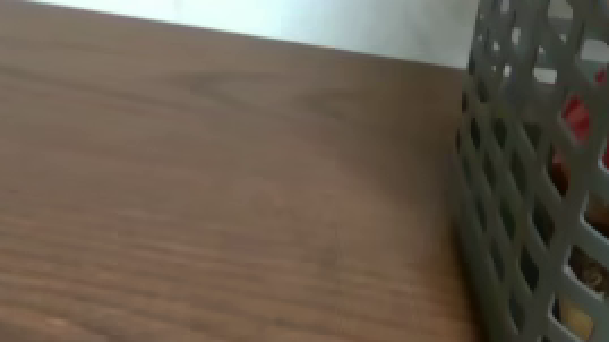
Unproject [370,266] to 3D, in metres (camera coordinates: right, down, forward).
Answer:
(0.035, 0.050, 0.392)

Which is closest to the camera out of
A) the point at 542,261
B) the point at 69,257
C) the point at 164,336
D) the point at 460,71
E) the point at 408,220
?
the point at 542,261

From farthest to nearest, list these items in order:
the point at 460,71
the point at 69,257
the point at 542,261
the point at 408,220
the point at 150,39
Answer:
1. the point at 460,71
2. the point at 150,39
3. the point at 408,220
4. the point at 69,257
5. the point at 542,261

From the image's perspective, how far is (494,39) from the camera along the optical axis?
354mm

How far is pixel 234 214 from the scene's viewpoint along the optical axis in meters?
0.409

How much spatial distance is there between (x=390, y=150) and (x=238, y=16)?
201mm

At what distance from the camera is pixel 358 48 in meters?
0.633

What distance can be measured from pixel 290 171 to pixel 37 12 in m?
0.269

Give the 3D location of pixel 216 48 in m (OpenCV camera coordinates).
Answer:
(-0.069, -0.097, 0.586)

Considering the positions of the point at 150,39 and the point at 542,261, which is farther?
the point at 150,39

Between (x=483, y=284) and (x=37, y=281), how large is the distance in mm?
211

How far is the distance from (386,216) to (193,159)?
0.121m

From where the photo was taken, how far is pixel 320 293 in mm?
367

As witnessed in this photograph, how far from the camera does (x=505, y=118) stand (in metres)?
0.323

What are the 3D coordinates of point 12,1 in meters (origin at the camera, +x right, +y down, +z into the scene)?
(-0.233, -0.136, 0.597)

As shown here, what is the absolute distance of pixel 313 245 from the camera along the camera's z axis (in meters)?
0.397

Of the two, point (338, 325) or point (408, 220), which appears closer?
point (338, 325)

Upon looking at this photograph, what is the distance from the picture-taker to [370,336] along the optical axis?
0.348 meters

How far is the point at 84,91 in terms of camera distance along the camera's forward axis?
49.4cm

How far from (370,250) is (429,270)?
0.034 meters

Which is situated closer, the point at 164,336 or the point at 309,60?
the point at 164,336

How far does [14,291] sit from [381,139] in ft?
0.865

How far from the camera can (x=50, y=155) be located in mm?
428
